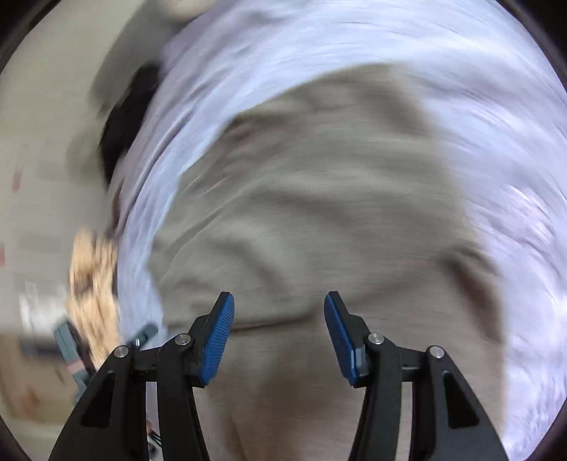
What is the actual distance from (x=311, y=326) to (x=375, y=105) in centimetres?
19.4

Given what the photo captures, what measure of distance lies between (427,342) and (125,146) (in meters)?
1.241

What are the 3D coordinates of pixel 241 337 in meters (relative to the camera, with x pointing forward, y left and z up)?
(0.206, 0.038, -0.096)

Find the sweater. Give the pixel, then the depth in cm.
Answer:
[319, 213], 17.5 cm

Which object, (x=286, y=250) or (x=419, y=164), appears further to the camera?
(x=286, y=250)

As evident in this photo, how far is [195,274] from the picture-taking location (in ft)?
0.897

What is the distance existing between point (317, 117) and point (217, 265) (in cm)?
19.1

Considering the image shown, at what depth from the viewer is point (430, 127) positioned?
0.393 ft

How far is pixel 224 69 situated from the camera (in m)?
0.333

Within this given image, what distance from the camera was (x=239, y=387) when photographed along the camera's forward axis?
0.193m

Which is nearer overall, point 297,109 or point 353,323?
point 353,323

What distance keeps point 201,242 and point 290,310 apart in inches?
6.06

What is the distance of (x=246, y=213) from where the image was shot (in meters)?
0.227

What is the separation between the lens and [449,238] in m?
0.110

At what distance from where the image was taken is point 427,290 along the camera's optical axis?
115 mm

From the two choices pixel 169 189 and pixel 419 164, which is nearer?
pixel 419 164

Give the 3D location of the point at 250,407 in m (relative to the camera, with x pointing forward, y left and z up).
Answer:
(0.177, 0.028, -0.170)

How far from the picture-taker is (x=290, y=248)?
0.189m
